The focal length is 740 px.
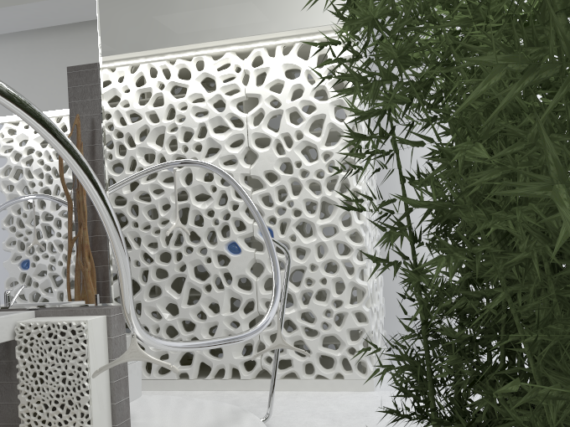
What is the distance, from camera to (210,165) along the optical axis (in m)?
6.04

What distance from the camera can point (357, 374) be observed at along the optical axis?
21.3 ft

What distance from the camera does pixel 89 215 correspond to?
4.66 m

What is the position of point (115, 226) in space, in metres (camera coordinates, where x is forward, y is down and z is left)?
(2.82, 0.05, 0.65)

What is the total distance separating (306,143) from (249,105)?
87 cm

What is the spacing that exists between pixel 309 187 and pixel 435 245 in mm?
3209

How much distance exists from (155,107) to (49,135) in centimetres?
480

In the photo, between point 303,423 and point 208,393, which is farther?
point 208,393

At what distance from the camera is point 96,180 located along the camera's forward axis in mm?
2598

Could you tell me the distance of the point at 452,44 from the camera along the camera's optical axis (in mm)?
2571

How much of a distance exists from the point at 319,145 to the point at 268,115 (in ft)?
1.82

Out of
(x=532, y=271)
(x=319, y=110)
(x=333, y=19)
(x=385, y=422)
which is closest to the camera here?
(x=532, y=271)

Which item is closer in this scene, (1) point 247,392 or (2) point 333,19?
(2) point 333,19

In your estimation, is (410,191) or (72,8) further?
(410,191)

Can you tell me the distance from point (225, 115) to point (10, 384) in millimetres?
3196

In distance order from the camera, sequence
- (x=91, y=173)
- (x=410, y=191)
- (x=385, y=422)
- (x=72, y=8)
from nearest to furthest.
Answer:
1. (x=91, y=173)
2. (x=72, y=8)
3. (x=385, y=422)
4. (x=410, y=191)

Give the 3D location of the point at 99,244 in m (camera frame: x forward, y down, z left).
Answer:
(4.64, 0.20, 1.17)

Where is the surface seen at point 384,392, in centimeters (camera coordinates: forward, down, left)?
(641, 153, -85)

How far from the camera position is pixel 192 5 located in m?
6.49

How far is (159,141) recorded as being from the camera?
7.54 metres

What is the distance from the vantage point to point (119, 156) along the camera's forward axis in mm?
7091

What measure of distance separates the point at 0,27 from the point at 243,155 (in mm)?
2578

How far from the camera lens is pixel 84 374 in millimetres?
4510
